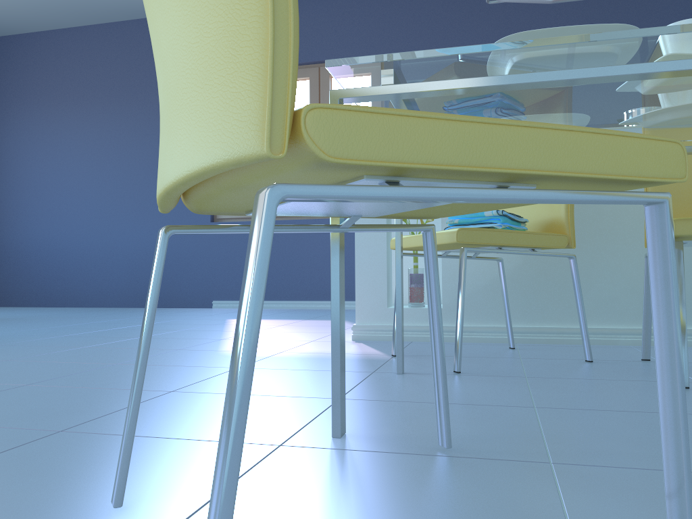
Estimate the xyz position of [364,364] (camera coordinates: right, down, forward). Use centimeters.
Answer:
(5, 30, 173)

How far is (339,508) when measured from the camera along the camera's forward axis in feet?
2.16

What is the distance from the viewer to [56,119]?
5.37 meters

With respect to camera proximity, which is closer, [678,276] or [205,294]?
[678,276]

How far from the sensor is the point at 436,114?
438 mm

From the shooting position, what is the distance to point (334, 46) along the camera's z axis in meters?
4.75

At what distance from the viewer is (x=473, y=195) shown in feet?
1.47

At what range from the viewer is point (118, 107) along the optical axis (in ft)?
17.1

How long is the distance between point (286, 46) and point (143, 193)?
16.6ft

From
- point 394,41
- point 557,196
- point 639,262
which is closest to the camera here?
point 557,196

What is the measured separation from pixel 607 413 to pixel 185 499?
0.78 metres

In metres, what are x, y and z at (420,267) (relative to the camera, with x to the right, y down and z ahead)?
(0.34, 0.03, 2.70)

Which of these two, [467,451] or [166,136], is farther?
[467,451]

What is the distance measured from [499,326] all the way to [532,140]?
73.4 inches

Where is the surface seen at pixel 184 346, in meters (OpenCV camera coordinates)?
(-0.60, 0.32, 2.23)

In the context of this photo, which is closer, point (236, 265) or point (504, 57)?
point (504, 57)

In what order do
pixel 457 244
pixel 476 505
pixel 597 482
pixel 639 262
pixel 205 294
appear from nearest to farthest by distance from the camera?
pixel 476 505 < pixel 597 482 < pixel 457 244 < pixel 639 262 < pixel 205 294

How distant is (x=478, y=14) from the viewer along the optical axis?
14.7ft

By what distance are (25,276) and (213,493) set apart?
18.9 feet

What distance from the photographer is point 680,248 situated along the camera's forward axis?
135 cm

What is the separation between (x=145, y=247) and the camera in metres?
5.12

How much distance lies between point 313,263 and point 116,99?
2.30m

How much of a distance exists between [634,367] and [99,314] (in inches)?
143
